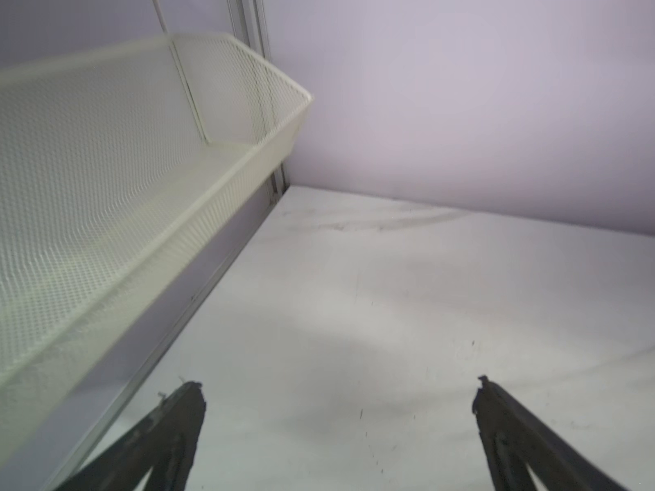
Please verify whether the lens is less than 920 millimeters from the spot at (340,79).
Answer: yes
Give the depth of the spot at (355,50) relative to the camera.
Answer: 371 millimeters
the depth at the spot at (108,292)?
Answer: 116 millimeters
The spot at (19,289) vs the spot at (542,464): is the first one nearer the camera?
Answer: no
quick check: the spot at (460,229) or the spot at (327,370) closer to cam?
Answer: the spot at (327,370)
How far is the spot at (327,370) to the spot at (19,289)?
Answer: 227 millimeters
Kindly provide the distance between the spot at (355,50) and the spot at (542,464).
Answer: 428 millimeters
